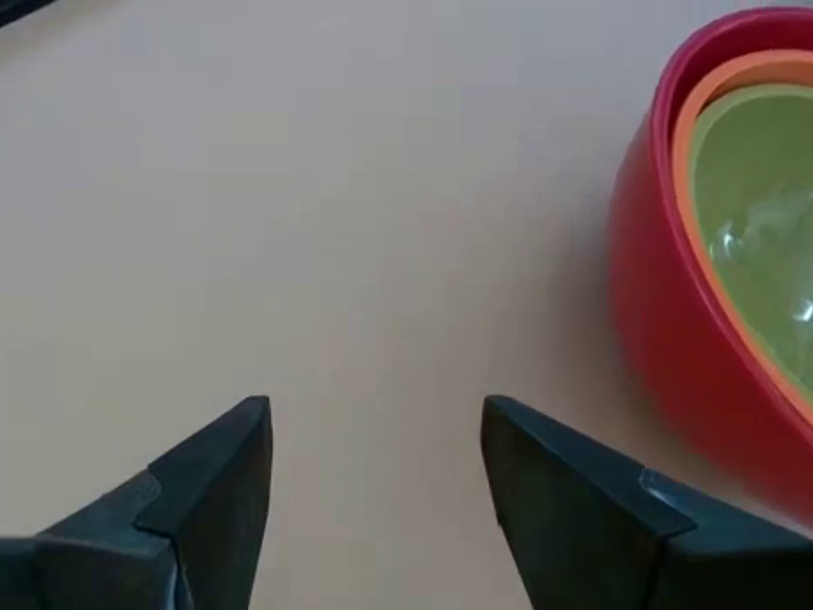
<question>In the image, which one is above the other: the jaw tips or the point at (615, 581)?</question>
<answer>The jaw tips.</answer>
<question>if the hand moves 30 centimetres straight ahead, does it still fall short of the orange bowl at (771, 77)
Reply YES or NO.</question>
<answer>NO.</answer>
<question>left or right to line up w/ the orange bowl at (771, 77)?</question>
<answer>Right.</answer>
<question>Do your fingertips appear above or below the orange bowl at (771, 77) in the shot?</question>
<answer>Below.</answer>
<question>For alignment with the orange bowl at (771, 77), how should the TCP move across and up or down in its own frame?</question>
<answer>Right 21.4 centimetres, then up 7.5 centimetres.</answer>
